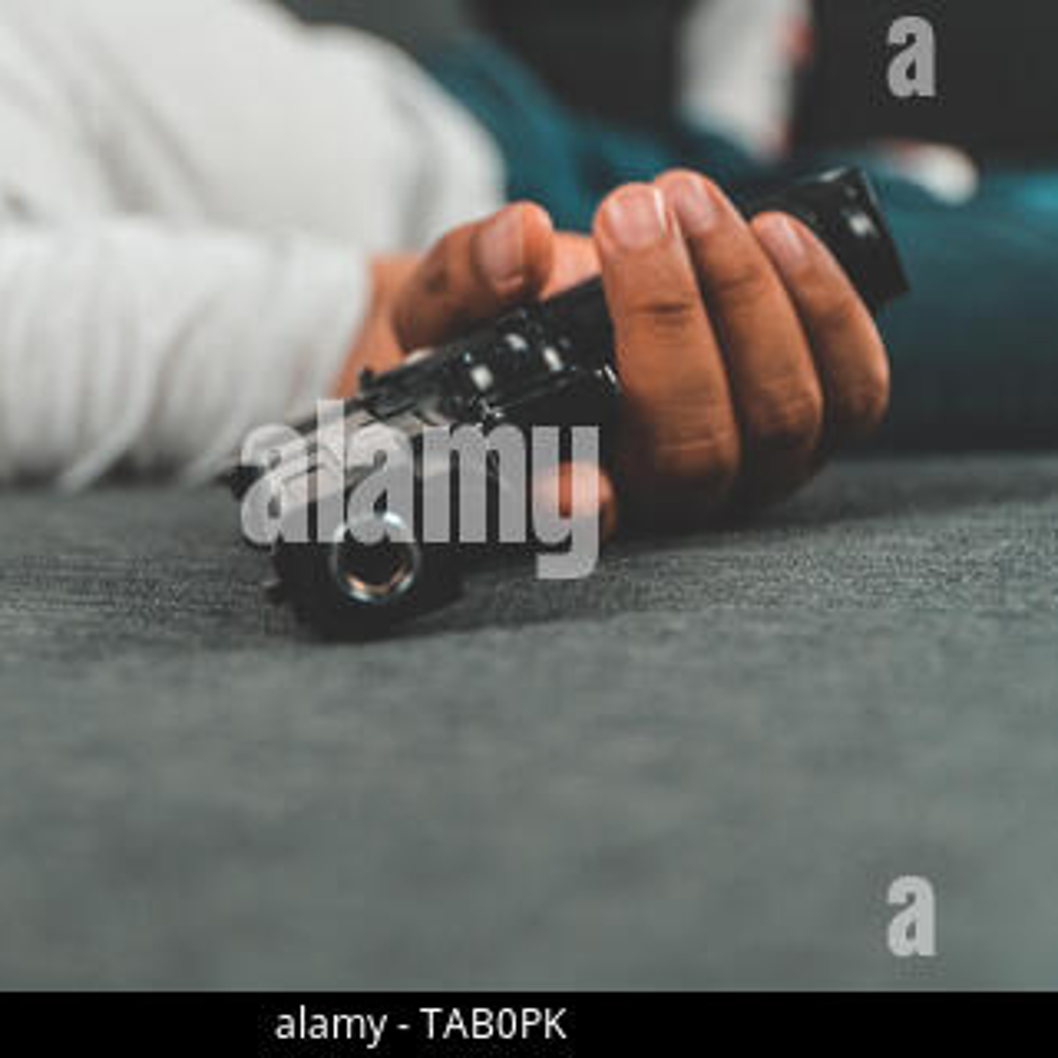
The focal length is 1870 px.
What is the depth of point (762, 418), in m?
0.479
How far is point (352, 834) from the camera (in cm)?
31.4
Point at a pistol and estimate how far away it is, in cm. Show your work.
Location: (477, 401)
Edge pixels: (272, 560), (874, 196)
Span in pixels = √((874 - 272)² + (560 - 196)²) = 703 px
Physical span ≈ 16.0 cm
Depth = focal length · physical span / span in pixels = 1870 · 16.0 / 703 = 42.6 cm
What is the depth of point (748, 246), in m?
0.459
